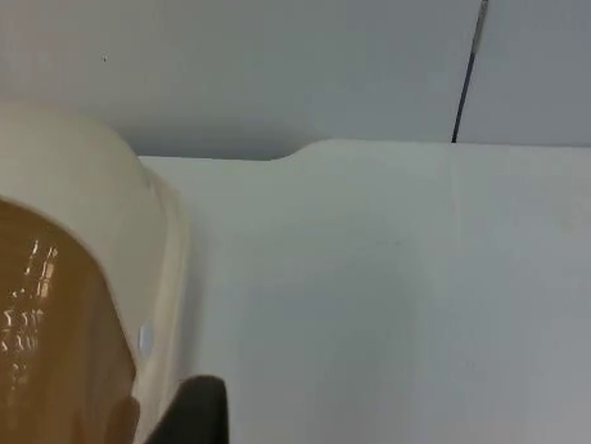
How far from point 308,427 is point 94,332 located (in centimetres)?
21.3

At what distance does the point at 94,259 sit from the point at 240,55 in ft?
1.050

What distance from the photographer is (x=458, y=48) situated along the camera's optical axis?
23.94 inches

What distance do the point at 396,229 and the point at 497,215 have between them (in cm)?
8.2

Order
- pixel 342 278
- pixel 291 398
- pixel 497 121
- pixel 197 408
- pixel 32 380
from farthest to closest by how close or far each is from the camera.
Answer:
pixel 497 121 > pixel 342 278 > pixel 291 398 > pixel 32 380 > pixel 197 408

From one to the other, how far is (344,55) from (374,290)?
18.6cm

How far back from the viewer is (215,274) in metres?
0.599

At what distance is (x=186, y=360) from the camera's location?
55.0cm

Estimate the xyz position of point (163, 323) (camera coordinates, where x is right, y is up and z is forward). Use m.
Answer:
(-0.068, -0.053, 0.404)

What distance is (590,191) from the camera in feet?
2.139

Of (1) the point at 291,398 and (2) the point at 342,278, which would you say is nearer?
(1) the point at 291,398

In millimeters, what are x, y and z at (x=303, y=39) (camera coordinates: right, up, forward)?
(6, 142, 610)

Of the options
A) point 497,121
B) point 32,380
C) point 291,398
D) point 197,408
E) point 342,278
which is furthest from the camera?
point 497,121

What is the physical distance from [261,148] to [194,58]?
0.115 metres

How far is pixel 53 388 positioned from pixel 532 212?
0.429 meters

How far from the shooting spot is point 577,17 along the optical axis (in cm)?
58.2

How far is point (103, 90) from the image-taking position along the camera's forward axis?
66.4 cm

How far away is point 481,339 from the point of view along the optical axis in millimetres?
562

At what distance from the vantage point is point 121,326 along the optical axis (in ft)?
1.207

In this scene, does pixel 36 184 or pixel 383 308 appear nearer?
pixel 36 184

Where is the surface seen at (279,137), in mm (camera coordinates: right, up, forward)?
(-14, 76, 697)

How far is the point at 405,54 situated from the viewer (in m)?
0.615

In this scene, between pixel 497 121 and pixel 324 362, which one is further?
pixel 497 121
